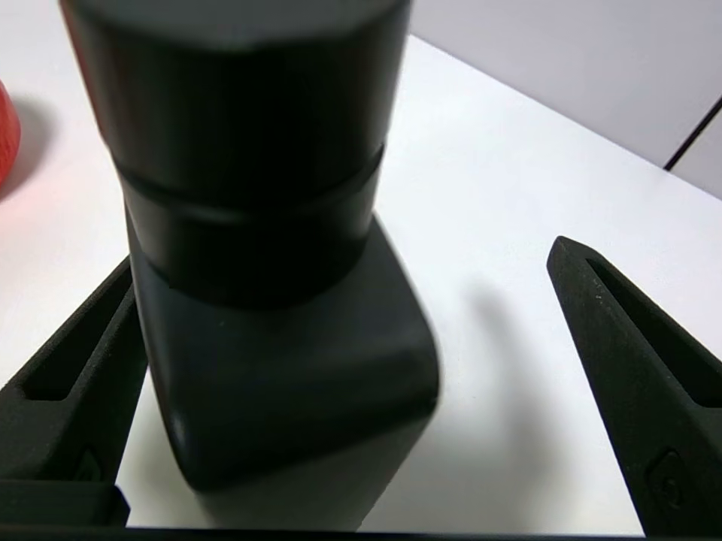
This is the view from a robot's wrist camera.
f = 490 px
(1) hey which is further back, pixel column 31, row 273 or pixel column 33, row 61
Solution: pixel column 33, row 61
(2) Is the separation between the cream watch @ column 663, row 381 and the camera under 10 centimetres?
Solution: not in frame
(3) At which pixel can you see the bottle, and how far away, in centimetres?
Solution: column 268, row 249, 5.3 centimetres
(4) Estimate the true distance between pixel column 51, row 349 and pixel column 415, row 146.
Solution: around 21.8 centimetres
